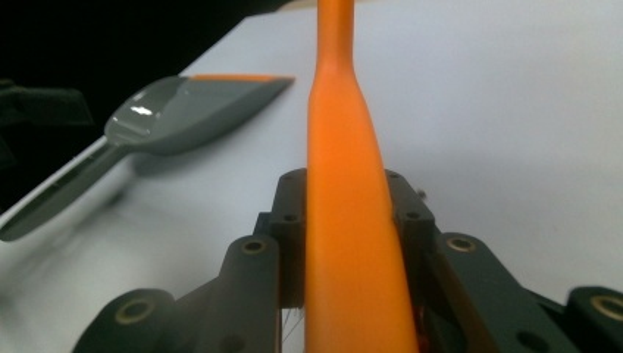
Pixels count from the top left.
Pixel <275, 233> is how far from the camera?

approximately 0.079 m

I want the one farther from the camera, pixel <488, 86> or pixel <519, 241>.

pixel <488, 86>

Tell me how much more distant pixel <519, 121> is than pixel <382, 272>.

approximately 0.112 m

